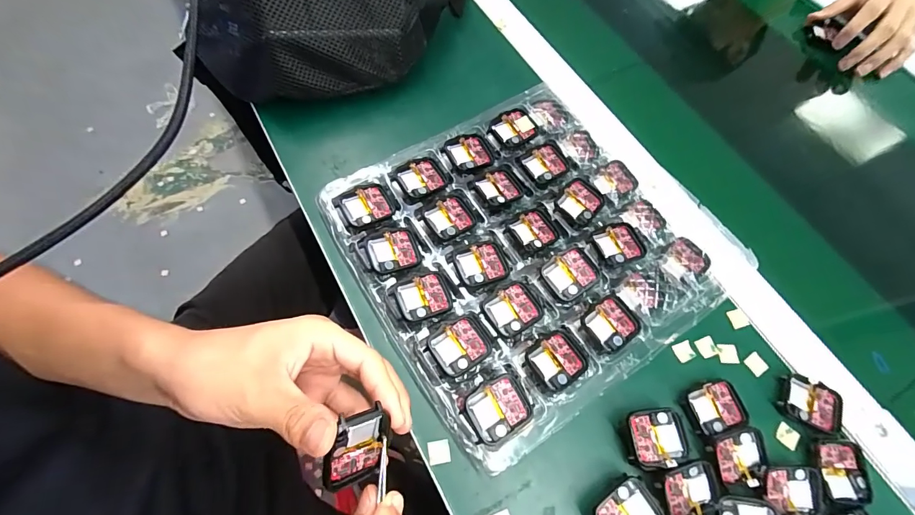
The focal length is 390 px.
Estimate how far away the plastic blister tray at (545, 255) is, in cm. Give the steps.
Endpoints: (394, 152), (579, 412)
Actual size ~ 28.5 cm
Size in pixels = sqrt((579 - 394)**2 + (412 - 152)**2) = 319 px
Depth = focal length * actual size / size in pixels = 390 * 28.5 / 319 = 34.8 cm
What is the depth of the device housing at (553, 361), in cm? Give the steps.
Endpoints: (540, 339), (571, 383)
Actual size ~ 4.0 cm
Size in pixels = sqrt((571 - 540)**2 + (383 - 339)**2) = 54 px
Depth = focal length * actual size / size in pixels = 390 * 4.0 / 54 = 28.9 cm
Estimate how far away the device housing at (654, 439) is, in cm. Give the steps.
Endpoints: (657, 408), (657, 469)
Actual size ~ 4.6 cm
Size in pixels = 469 - 408 = 61 px
Depth = focal length * actual size / size in pixels = 390 * 4.6 / 61 = 29.4 cm
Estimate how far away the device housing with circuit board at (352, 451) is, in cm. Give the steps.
Endpoints: (386, 414), (380, 500)
Actual size ~ 4.8 cm
Size in pixels = sqrt((386 - 380)**2 + (500 - 414)**2) = 86 px
Depth = focal length * actual size / size in pixels = 390 * 4.8 / 86 = 21.8 cm
